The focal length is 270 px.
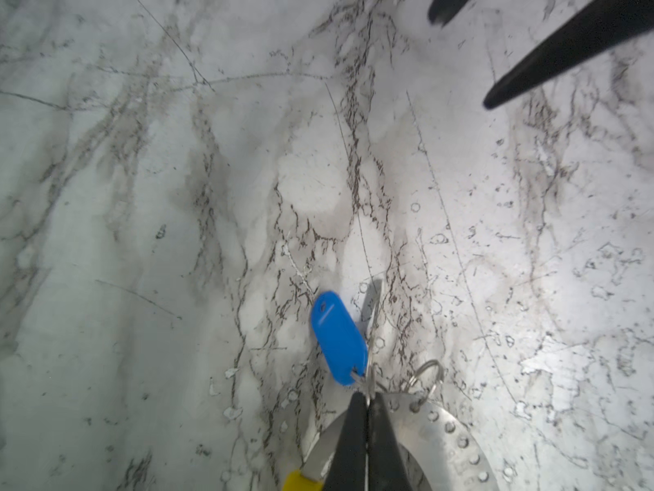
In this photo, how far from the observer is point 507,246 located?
5.60 inches

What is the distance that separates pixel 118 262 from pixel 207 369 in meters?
0.083

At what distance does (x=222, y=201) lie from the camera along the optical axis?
18.0 cm

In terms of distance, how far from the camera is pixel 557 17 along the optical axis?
170 millimetres

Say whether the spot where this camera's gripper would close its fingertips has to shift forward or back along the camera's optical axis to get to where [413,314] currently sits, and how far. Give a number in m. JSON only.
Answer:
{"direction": "forward", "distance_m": 0.052}

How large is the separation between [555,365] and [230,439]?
0.171 metres

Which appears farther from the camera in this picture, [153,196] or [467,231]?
[153,196]

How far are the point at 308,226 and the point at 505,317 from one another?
0.392 feet

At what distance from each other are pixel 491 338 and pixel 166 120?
0.783 feet

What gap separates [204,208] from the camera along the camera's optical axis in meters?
0.182

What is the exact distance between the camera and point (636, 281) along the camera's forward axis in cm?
12.5

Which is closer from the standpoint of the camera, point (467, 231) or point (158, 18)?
point (467, 231)

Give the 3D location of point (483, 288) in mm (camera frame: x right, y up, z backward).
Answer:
(87, -22, -140)

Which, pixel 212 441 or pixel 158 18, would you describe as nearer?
pixel 212 441

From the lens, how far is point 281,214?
17.1 centimetres

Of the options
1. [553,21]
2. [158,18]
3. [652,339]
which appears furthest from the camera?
[158,18]

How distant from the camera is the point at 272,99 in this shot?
192 millimetres

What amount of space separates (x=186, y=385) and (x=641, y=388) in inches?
9.28

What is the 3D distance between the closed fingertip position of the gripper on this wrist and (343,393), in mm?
53

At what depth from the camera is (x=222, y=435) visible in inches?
5.84

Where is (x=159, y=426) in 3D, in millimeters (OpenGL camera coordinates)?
(-87, -89, -156)

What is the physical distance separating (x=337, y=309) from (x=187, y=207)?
113 millimetres

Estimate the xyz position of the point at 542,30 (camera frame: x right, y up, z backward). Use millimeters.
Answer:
(145, 136, -170)

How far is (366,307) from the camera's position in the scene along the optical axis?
149 mm

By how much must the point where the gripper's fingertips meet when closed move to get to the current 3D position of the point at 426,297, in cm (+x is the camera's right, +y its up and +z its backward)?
(4.3, 2.6, -5.2)

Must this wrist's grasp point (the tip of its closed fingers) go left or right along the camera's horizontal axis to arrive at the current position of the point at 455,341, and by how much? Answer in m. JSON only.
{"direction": "right", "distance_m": 0.056}

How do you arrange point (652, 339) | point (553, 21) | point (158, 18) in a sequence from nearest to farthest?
point (652, 339) → point (553, 21) → point (158, 18)
